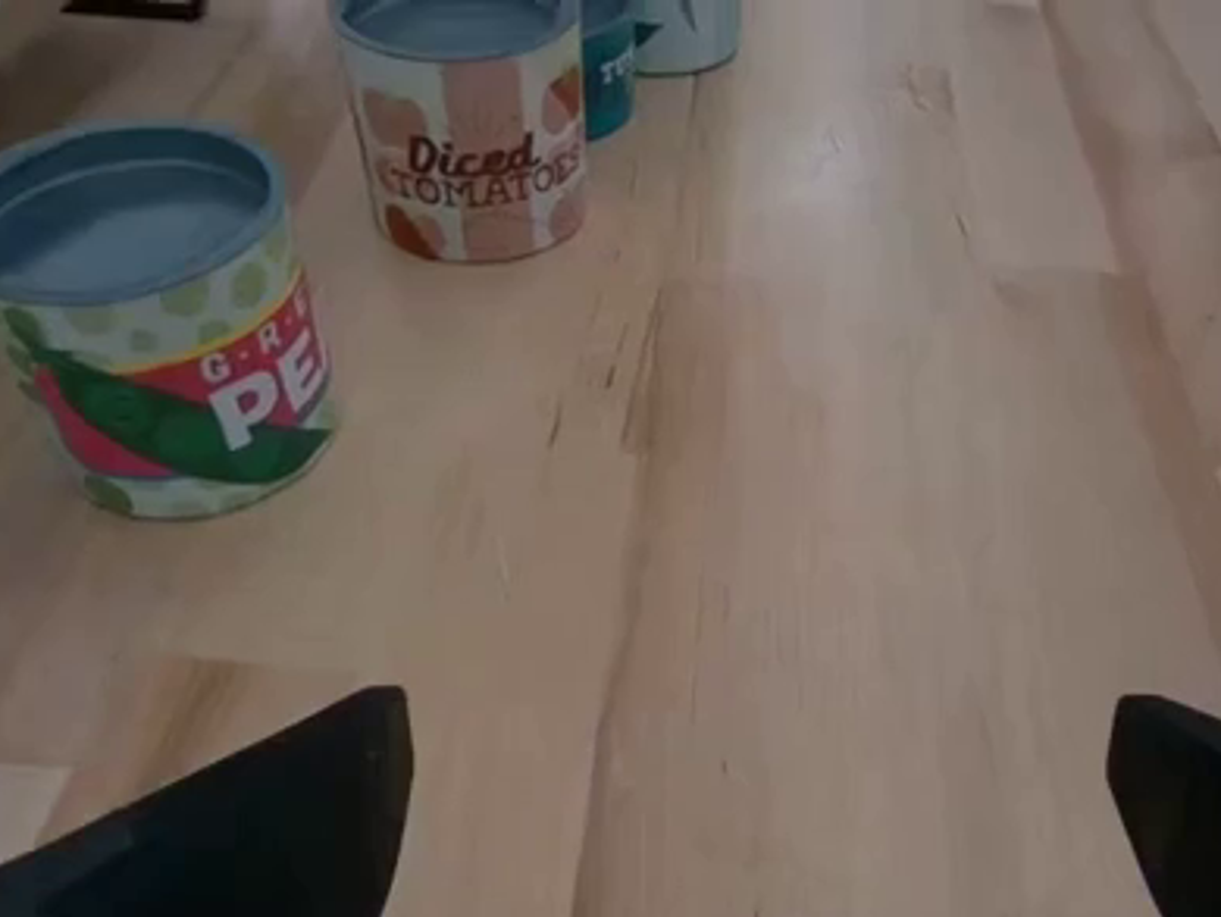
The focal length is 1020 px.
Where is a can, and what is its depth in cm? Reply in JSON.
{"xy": [111, 251], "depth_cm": 20.4}
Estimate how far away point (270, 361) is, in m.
0.209
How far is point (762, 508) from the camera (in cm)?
23.2
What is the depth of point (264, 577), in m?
0.213
